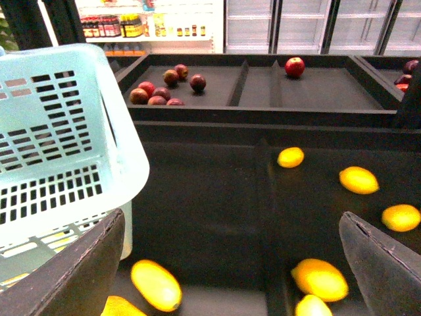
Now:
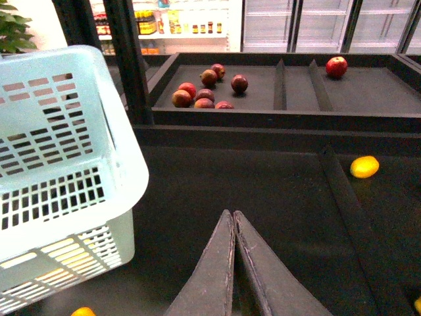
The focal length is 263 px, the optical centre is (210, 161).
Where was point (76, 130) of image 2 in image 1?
[76, 127]
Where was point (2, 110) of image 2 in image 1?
[4, 105]
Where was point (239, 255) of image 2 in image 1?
on the gripper
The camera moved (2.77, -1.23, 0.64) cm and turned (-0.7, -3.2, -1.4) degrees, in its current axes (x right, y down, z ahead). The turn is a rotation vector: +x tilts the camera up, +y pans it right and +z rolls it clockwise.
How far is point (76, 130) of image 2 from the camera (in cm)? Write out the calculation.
Match in image 1: (76, 127)
Lens distortion: small
Without the rotation = (76, 127) rotated by (0.7, 3.2, 1.4) degrees = (95, 122)
Shift in x = 95 - 76 = 19 px
Pixels from centre = 95 - 210 = -115 px
Depth = (focal length × move right - pixels from centre × move ahead) / shift = (263 × 2.77 - (-115) × 0.64) / 19 = (728.51 - (-73.6)) / 19 = 802.11 / 19 = 42.2 cm
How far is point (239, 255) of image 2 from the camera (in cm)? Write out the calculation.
Match in image 1: it moves with the camera, so can't triangulate
Depth by eye ≈ 8.3 cm
